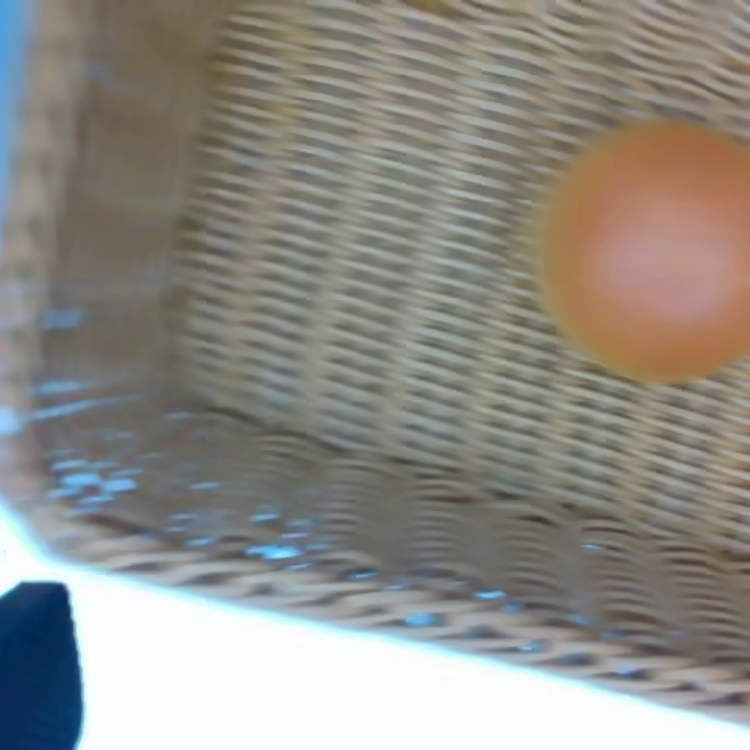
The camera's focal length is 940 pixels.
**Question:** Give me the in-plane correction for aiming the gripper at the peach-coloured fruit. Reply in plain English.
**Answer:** 2.4 in to the right and 0.6 in up should do it.

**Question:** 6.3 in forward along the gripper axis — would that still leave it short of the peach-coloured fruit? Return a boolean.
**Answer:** false

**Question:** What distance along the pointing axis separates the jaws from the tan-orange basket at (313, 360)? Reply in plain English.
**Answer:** It's 6.1 in.

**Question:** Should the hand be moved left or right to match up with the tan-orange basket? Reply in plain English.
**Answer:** The tan-orange basket? left.

